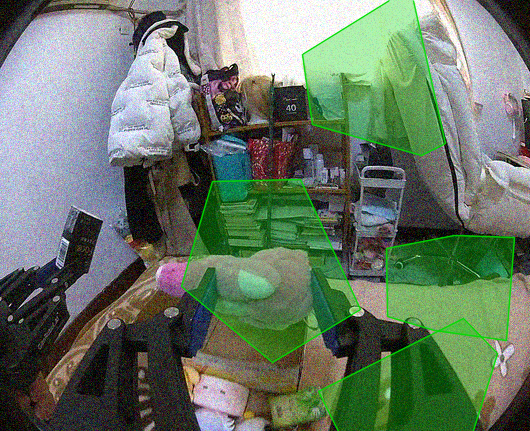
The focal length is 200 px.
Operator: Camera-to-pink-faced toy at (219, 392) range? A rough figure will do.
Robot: Maybe 19 centimeters.
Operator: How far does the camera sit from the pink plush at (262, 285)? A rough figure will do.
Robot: I'd say 9 centimeters.
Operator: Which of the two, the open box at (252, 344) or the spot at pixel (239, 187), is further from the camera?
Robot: The spot at pixel (239, 187) is more distant.
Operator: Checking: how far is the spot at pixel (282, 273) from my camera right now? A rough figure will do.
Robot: 10 centimeters from the camera.
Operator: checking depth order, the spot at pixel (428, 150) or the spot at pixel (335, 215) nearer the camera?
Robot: The spot at pixel (428, 150) is in front.
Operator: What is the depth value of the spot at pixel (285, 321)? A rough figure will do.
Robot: Somewhere near 10 centimeters.
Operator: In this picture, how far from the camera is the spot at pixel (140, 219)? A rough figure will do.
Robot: About 94 centimeters from the camera.
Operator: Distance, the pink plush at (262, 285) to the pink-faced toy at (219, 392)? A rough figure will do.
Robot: I'd say 23 centimeters.
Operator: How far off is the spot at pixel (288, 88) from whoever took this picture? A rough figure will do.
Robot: Depth: 76 centimeters.
